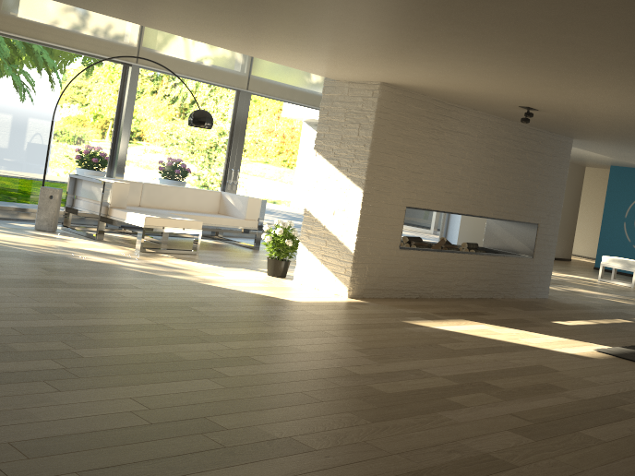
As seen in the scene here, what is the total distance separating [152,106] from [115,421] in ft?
25.5

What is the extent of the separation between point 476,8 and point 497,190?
513cm

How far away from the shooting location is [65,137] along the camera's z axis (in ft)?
31.6

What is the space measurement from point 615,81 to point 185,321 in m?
3.23

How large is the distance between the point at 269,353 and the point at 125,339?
0.81 m

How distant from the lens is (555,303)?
975 cm

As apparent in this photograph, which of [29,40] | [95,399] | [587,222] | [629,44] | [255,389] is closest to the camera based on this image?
[95,399]

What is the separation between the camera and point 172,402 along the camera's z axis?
346cm

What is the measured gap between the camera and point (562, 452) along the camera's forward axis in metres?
3.71

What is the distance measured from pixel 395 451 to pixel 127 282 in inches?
138

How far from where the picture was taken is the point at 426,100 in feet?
25.5

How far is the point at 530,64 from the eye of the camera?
5.28 meters

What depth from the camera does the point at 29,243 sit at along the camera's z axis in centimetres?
763

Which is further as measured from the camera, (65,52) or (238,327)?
(65,52)

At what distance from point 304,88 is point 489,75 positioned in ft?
21.2

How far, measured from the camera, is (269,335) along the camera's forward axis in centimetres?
518

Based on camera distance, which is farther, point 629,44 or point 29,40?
point 29,40

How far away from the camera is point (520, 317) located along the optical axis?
26.1 feet

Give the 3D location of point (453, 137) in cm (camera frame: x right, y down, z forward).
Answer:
(135, -100, 818)

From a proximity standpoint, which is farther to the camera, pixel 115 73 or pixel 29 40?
pixel 115 73

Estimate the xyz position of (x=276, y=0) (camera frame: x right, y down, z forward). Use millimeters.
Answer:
(-224, -1303, 4411)

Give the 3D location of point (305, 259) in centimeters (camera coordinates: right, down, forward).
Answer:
(-12, 20, 776)

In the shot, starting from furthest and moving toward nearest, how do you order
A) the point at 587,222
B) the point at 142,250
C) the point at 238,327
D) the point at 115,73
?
1. the point at 587,222
2. the point at 115,73
3. the point at 142,250
4. the point at 238,327
